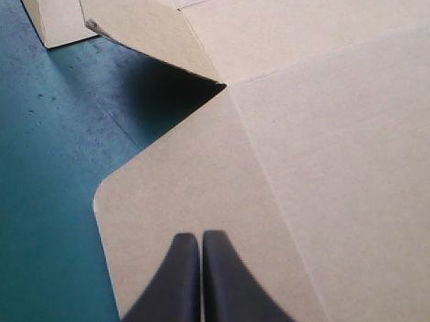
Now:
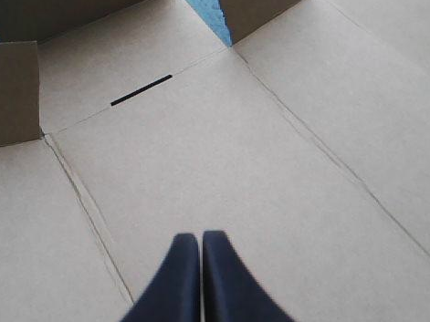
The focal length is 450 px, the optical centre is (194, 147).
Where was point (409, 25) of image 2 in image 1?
out of view
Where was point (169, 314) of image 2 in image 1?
on the gripper
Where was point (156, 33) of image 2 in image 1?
out of view
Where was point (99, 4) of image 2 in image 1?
out of view
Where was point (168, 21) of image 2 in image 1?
out of view
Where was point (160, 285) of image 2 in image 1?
on the gripper
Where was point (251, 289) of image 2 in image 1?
on the gripper
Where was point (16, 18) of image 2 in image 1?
out of view
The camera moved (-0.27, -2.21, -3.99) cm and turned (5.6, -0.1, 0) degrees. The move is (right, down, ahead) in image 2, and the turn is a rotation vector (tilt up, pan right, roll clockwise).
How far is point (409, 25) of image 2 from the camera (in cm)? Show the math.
Match in image 1: out of view, so can't triangulate
Depth by eye ≈ 41.1 cm
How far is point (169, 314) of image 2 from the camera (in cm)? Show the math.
Match in image 1: it moves with the camera, so can't triangulate
Depth by eye ≈ 7.9 cm
